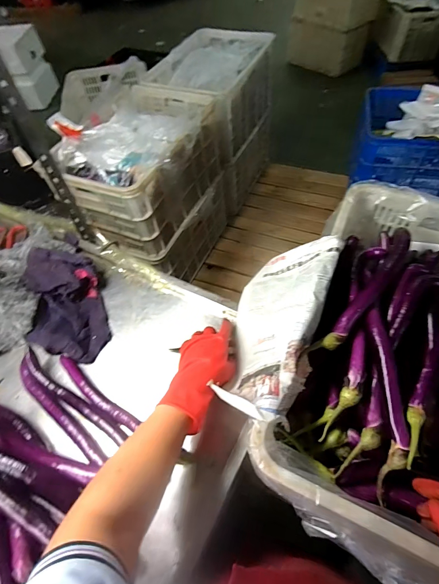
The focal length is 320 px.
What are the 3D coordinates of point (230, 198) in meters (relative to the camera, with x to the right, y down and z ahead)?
(0.059, -0.469, 1.619)

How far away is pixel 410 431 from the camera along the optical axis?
0.459 meters

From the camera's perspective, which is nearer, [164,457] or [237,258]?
[164,457]

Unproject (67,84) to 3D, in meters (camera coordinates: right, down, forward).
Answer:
(-0.739, -1.011, 1.607)

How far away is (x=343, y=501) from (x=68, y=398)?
1.449ft

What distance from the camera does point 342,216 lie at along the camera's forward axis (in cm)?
62.7

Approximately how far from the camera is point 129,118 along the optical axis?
45.90 inches

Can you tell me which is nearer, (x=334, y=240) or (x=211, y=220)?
(x=334, y=240)

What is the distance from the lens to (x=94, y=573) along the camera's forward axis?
243mm

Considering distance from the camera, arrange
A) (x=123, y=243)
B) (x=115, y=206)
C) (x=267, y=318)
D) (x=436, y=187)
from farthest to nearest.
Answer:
(x=436, y=187)
(x=123, y=243)
(x=115, y=206)
(x=267, y=318)

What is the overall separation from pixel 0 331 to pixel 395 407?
72.5 cm

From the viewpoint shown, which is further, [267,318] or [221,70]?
[221,70]

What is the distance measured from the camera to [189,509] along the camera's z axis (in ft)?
1.522

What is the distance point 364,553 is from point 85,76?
2134 mm

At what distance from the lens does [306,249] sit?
61.8 cm

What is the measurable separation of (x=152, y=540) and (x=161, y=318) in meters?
0.365

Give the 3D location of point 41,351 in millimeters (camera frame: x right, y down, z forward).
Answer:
(-339, 115, 618)

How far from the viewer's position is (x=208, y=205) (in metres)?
1.417

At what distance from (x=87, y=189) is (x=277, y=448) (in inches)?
38.29

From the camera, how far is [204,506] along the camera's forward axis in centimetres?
47.2

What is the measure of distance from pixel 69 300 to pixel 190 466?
387 millimetres

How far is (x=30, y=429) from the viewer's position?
0.531 meters

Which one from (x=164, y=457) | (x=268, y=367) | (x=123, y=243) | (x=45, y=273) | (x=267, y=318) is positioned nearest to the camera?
(x=164, y=457)
